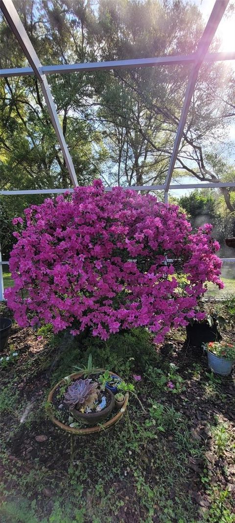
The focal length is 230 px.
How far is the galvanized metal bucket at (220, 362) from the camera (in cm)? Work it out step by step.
Edges: (207, 358), (232, 368)
Actual span: about 23.0 cm
Span in the image = sqrt((232 - 207)^2 + (368 - 358)^2) = 27 px
Distance = focal length * actual span / span in the image = 230 * 23.0 / 27 = 195.9 cm
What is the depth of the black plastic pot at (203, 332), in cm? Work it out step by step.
Edges: (186, 336), (221, 336)
Actual span: about 34.7 cm
Span in the image = 221 - 186 = 35 px
Distance = focal length * actual span / span in the image = 230 * 34.7 / 35 = 228.0 cm
